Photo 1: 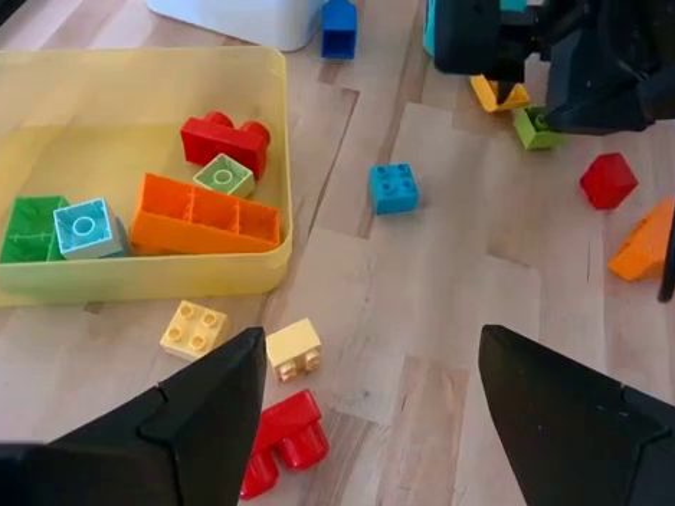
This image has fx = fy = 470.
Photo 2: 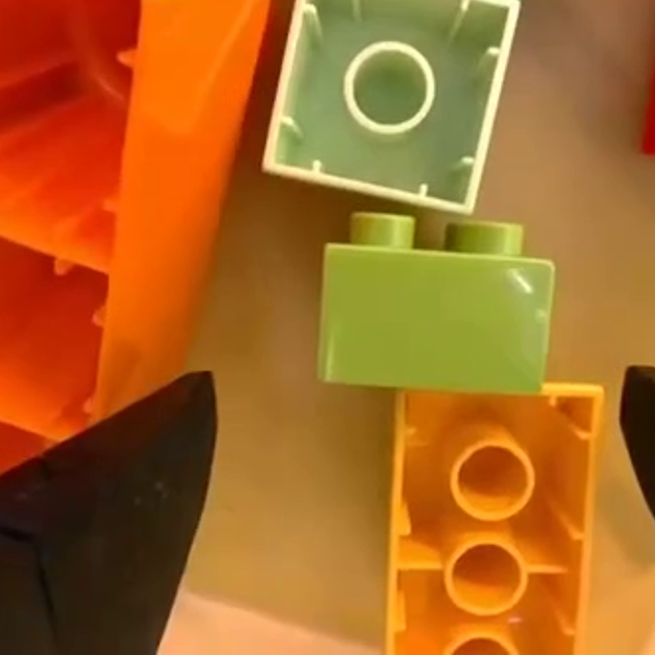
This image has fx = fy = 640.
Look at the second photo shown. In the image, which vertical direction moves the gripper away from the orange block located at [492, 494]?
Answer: Up
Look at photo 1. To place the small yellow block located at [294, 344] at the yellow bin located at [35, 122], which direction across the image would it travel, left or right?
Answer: Left
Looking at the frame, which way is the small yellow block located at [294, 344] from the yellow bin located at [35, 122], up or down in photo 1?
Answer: Down
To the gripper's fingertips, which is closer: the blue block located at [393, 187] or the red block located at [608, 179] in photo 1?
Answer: The blue block
